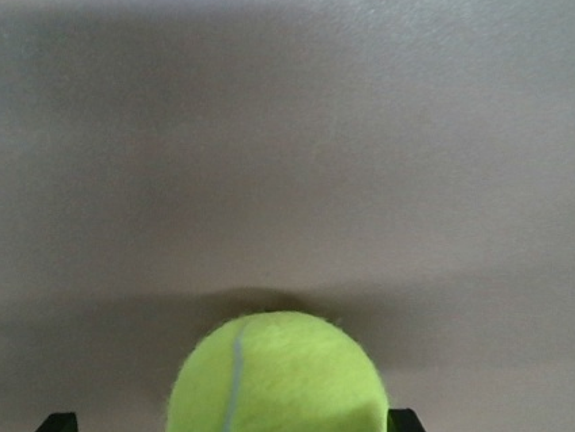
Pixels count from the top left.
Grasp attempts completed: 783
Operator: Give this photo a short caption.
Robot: Tennis ball on a grey surface
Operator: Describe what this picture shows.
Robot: A yellow-green tennis ball sits at the bottom edge of the view on a plain greyish surface, with dark gripper tips near it.
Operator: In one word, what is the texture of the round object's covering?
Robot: Fuzzy
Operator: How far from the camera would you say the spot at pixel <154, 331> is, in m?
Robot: 0.175
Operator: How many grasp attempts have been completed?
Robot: 783 attempts
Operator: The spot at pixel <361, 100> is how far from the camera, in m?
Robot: 0.155
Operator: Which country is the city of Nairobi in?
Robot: Nairobi is in Kenya.
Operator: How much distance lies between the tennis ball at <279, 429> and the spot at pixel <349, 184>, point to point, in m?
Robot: 0.074
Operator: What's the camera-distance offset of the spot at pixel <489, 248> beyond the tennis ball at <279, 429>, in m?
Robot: 0.045
